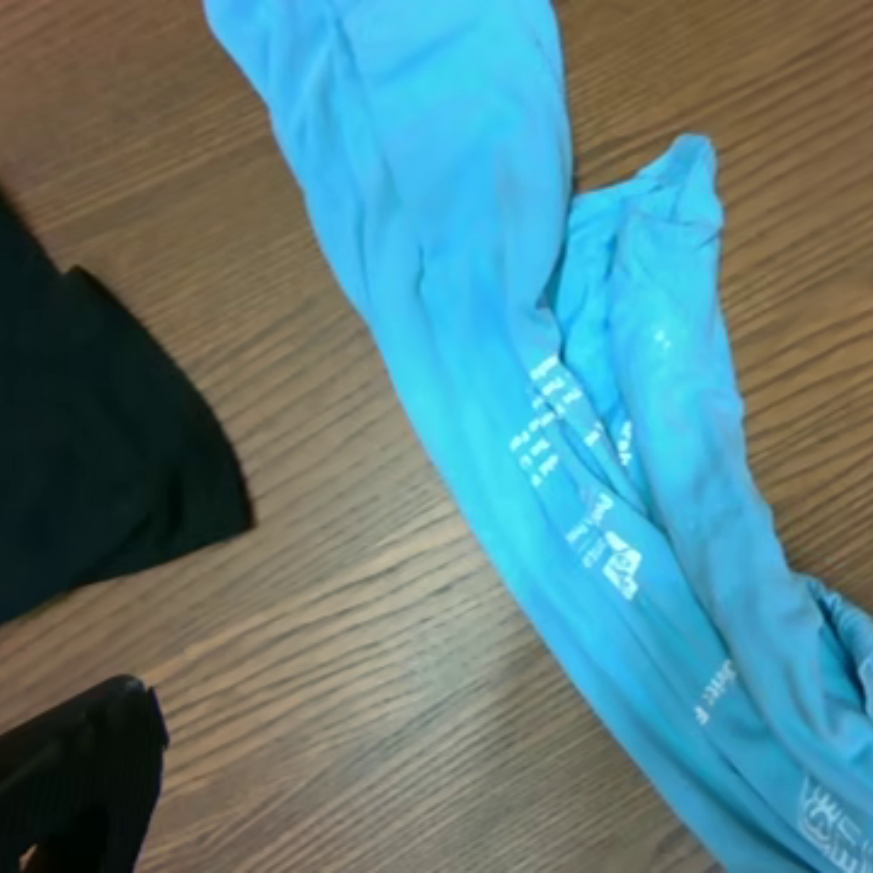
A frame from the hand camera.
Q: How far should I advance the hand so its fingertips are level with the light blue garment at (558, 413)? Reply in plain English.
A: 24.6 centimetres ahead.
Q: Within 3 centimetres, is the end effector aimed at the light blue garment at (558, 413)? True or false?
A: false
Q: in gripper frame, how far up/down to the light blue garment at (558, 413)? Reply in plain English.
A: Move the gripper 6.4 centimetres down.
